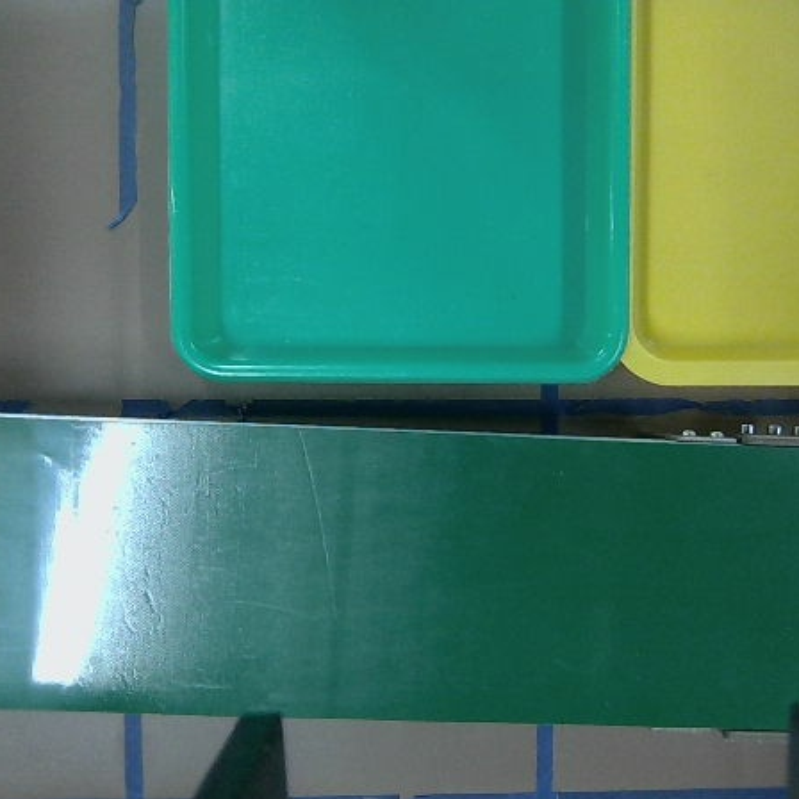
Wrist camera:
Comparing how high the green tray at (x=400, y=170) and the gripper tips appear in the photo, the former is higher.
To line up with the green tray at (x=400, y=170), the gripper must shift left.
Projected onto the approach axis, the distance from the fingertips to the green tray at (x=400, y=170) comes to 33.5 centimeters.
